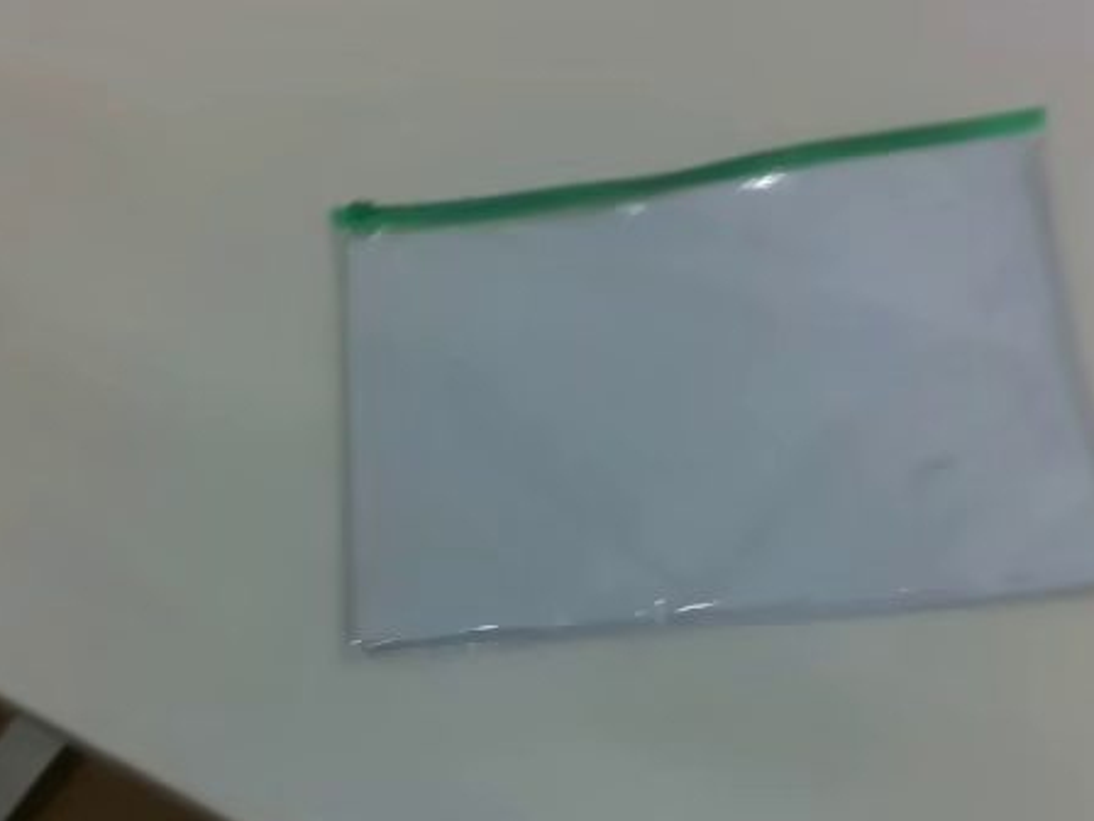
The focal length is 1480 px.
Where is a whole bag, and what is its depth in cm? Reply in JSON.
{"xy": [716, 394], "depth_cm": 60.4}
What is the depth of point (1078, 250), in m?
0.622
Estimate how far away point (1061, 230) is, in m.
0.627
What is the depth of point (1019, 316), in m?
0.609
